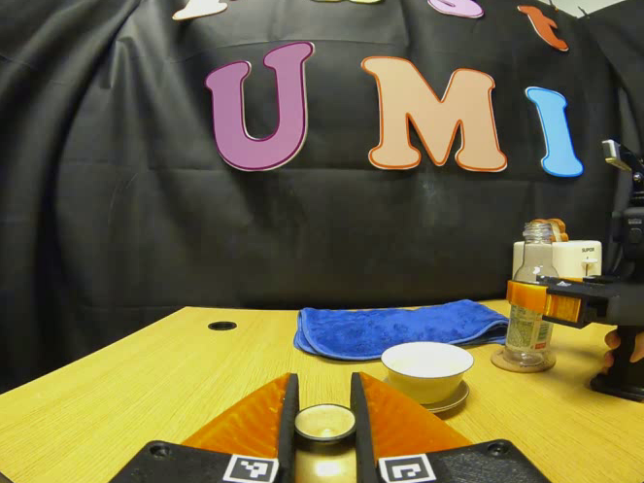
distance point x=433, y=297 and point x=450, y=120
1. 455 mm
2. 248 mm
1.
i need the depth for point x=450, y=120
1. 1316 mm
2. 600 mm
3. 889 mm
2.
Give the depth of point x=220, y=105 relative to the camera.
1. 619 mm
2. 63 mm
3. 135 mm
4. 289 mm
1.
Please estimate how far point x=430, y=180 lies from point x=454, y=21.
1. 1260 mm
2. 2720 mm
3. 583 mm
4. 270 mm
3.
